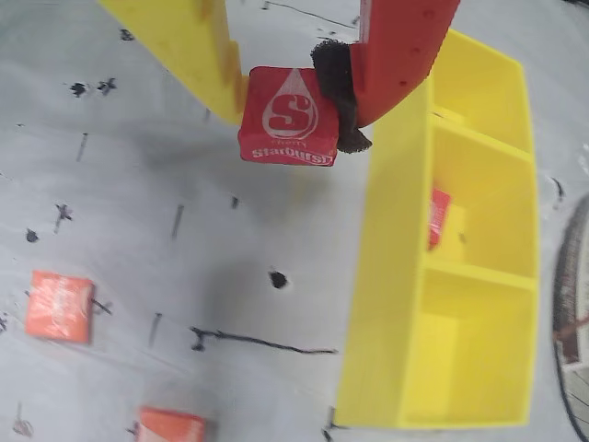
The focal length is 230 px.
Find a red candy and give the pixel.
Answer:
(288, 117)

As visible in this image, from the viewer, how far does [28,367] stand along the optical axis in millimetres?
144

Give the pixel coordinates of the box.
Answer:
(382,276)
